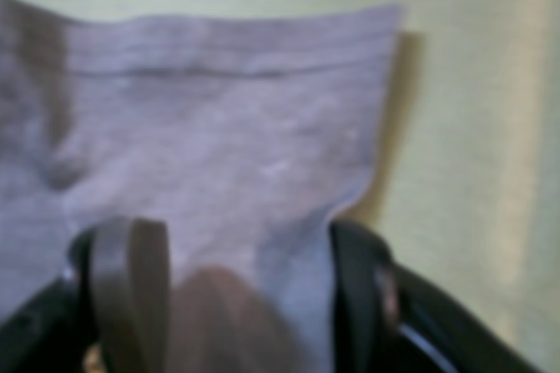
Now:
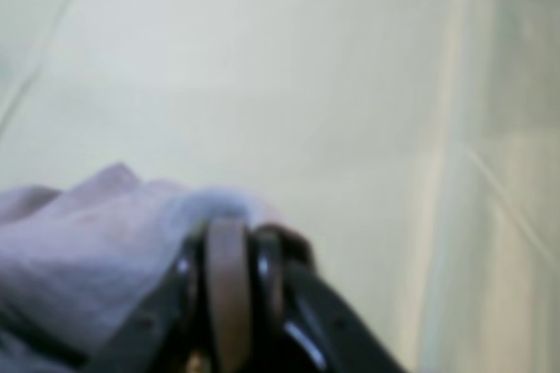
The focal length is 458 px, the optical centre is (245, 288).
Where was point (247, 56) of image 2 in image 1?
out of view
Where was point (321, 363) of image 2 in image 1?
on the gripper
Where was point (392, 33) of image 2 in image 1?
out of view
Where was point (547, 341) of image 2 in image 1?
out of view
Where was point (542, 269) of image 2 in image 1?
out of view
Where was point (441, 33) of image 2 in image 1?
out of view
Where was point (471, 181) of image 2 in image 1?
out of view
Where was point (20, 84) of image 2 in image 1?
out of view
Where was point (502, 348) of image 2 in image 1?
out of view
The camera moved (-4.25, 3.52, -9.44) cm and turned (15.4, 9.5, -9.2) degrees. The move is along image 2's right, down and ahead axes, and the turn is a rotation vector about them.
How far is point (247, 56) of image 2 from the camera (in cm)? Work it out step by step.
In image 1: out of view, so can't triangulate
Depth by eye ≈ 26.9 cm
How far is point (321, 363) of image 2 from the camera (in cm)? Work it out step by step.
In image 1: it moves with the camera, so can't triangulate
Depth by eye ≈ 8.0 cm
